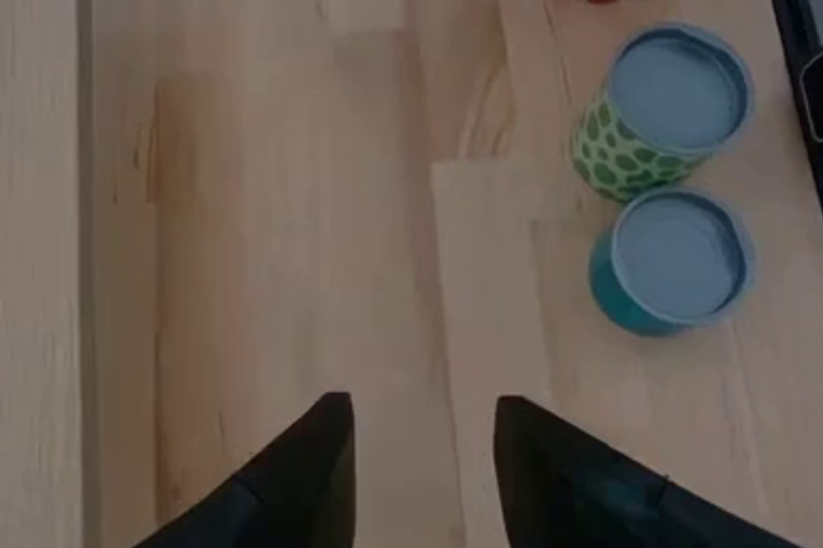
What's the minimum gripper opening that fits around the green-dotted can at (670, 111)? Tell me briefly.
Maybe 2.2 in.
How wide should I open the fingers to get around the small grey-topped metal can at (674, 256)? Tell me briefly.
Looks like 2.4 in.
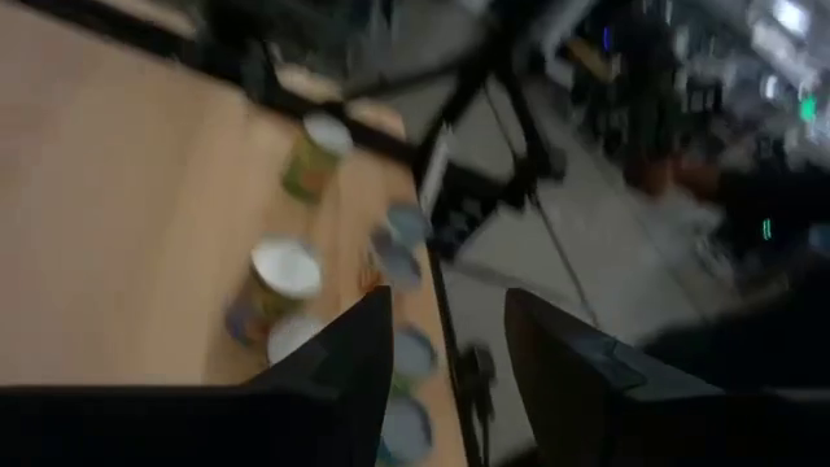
What's the minimum gripper opening that fits around the can at (324, 144)? Tell me briefly.
Maybe 2.4 in.
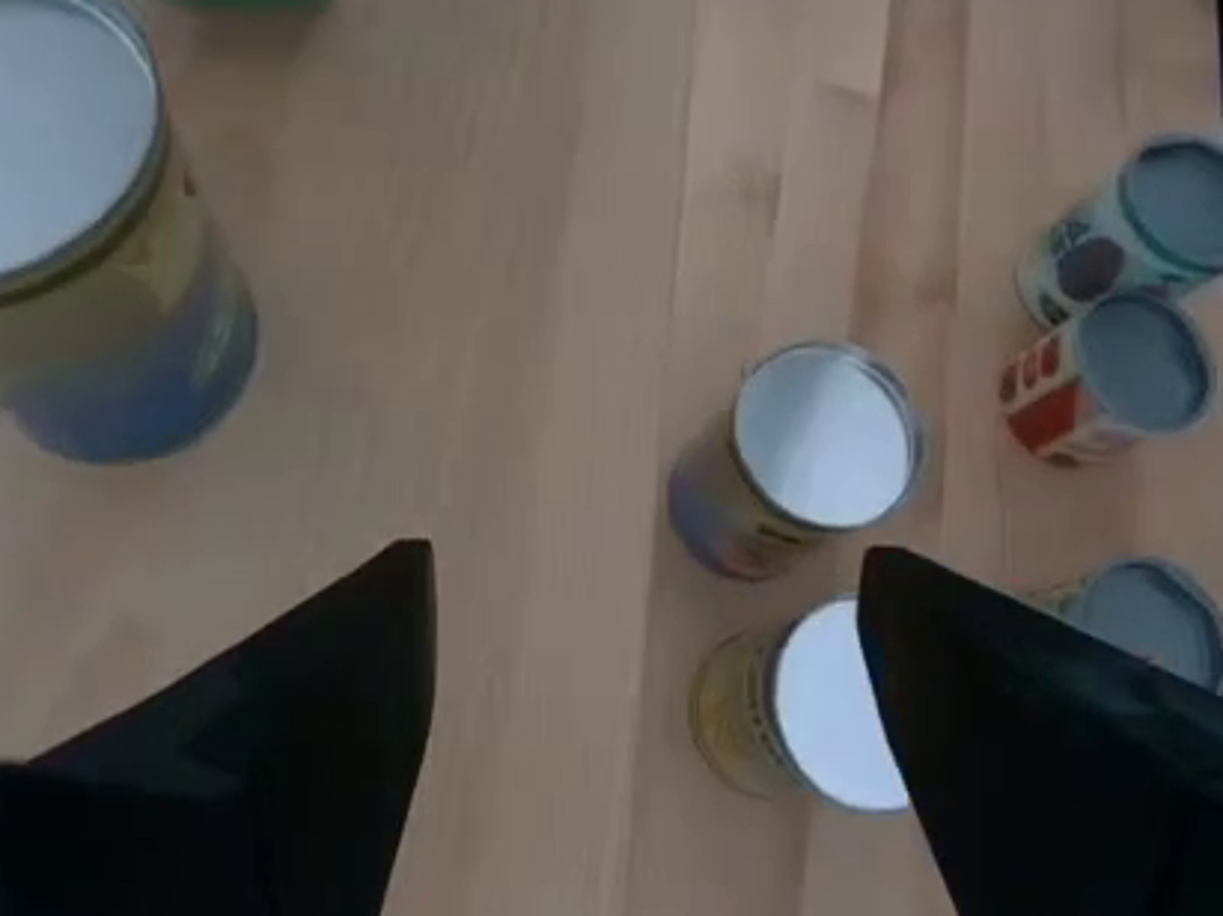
What's the minimum gripper opening that fits around the silver-topped can at (1105, 388)? Tell me briefly.
Maybe 2.2 in.
